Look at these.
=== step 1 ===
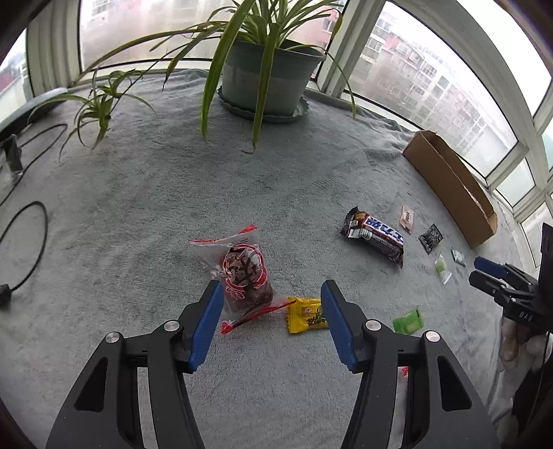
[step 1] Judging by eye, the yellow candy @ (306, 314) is 145 millimetres from the camera.
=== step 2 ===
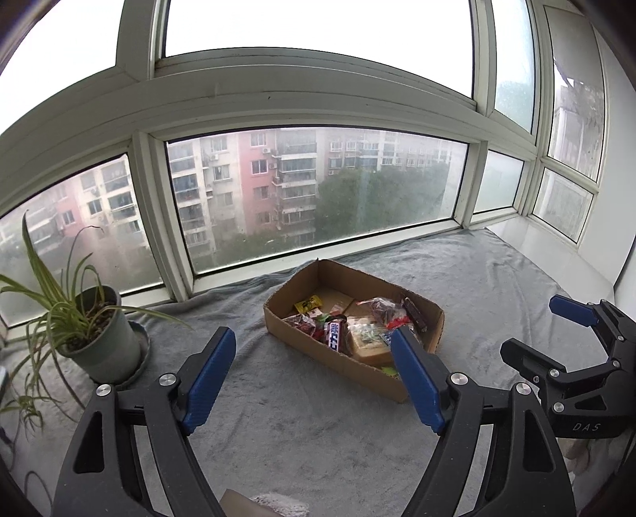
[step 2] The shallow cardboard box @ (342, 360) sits 298 millimetres from the camera.
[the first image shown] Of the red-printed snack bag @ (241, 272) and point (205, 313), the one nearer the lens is point (205, 313).
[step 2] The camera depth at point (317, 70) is 291 millimetres.
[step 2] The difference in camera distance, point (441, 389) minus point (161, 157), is -232 millimetres.
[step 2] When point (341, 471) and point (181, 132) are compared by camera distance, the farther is point (181, 132).
